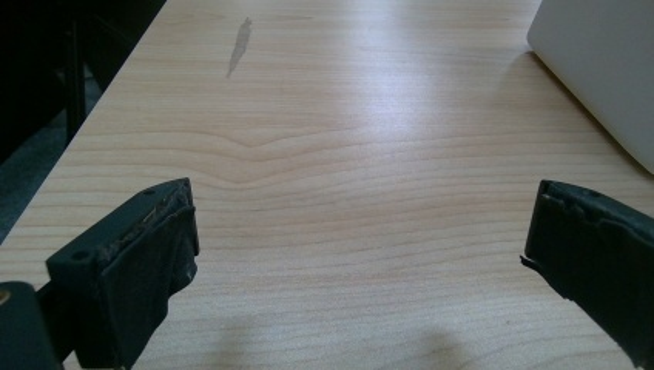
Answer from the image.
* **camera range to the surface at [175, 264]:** 80 mm
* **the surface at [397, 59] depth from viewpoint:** 240 mm
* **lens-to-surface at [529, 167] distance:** 171 mm
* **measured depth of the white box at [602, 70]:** 182 mm
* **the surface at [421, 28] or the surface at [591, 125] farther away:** the surface at [421, 28]
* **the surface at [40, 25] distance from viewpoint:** 1016 mm
